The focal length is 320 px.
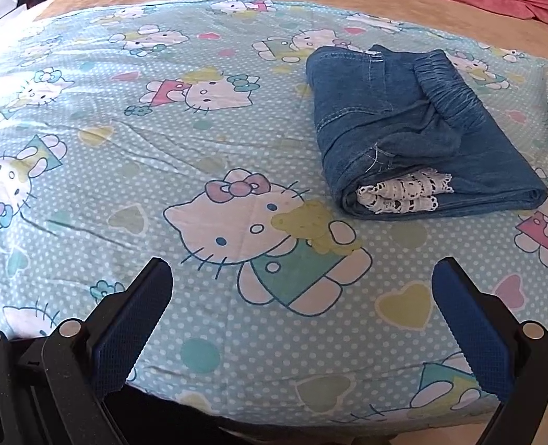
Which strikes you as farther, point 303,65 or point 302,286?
point 303,65

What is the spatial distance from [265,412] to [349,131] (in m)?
0.184

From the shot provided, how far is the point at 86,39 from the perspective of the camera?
0.396 meters

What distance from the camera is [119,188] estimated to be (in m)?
0.230

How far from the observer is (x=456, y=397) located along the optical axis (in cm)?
15.9

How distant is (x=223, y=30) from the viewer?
1.301ft

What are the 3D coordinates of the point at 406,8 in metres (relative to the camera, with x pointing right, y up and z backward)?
(0.266, 0.426, -0.502)

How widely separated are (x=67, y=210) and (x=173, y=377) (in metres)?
0.147

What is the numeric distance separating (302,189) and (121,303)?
0.548 feet

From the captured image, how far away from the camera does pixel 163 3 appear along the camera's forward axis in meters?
0.478

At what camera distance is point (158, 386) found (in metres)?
0.166

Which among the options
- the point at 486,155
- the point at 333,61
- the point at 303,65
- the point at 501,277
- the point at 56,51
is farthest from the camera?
the point at 56,51

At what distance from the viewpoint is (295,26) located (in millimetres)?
403

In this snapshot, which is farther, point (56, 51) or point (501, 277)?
point (56, 51)

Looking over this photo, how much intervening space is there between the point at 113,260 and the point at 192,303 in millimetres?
64

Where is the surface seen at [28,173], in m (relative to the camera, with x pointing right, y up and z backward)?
(-0.229, 0.034, -0.232)

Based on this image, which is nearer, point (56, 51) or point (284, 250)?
point (284, 250)

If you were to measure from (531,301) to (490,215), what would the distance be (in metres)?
0.076

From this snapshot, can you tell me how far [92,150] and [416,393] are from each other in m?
0.309

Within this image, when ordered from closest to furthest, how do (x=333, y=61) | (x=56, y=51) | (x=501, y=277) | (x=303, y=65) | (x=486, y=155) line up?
(x=501, y=277) → (x=486, y=155) → (x=333, y=61) → (x=303, y=65) → (x=56, y=51)

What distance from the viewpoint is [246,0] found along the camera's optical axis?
1.505 feet

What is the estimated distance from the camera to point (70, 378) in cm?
5.5

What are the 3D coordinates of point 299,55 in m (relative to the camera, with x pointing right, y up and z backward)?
(0.029, 0.204, -0.354)
